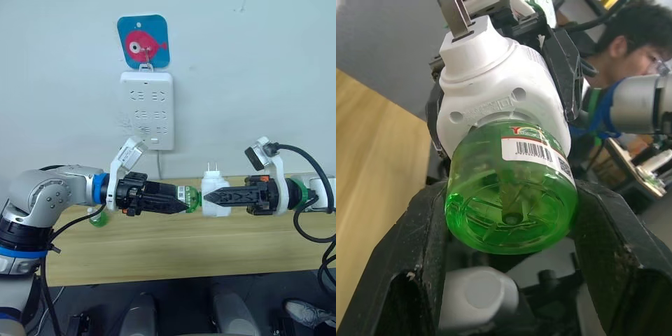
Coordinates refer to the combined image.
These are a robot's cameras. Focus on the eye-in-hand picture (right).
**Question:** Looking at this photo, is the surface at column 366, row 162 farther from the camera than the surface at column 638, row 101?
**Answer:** Yes.

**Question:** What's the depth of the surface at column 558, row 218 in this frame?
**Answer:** 8.6 centimetres.

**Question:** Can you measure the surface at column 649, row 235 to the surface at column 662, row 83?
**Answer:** 28.8 centimetres.

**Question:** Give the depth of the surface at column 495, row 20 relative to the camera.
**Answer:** 14.8 centimetres.

